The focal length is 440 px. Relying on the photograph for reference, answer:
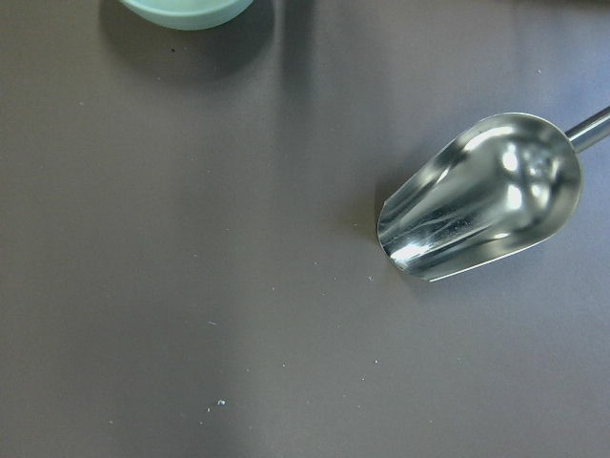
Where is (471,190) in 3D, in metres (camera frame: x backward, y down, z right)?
(-0.330, -0.028, 0.123)

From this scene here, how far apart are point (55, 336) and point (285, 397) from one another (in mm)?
173

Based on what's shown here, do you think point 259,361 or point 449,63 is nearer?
point 259,361

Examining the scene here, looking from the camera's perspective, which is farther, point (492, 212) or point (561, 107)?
point (561, 107)

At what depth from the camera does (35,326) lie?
0.317m

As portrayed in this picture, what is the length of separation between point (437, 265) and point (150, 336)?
0.221 m

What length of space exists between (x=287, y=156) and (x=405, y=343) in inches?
6.77

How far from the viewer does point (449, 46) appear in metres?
0.365

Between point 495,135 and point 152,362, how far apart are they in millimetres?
301

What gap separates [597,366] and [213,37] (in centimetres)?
40.3

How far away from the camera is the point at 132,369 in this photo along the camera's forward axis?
321 millimetres

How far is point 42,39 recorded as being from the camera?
13.26 inches

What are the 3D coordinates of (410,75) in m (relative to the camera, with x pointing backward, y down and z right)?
(-0.360, -0.124, 0.085)

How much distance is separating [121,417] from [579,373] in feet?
1.157

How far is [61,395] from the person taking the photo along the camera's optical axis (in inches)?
12.40

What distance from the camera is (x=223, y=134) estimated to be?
0.342m

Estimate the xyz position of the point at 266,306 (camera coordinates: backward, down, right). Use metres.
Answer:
(-0.333, 0.060, -0.030)

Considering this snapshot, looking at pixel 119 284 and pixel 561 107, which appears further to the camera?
pixel 561 107

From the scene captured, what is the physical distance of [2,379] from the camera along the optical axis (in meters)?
0.312

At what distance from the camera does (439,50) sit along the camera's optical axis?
36.4 centimetres

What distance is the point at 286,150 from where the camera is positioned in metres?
0.345
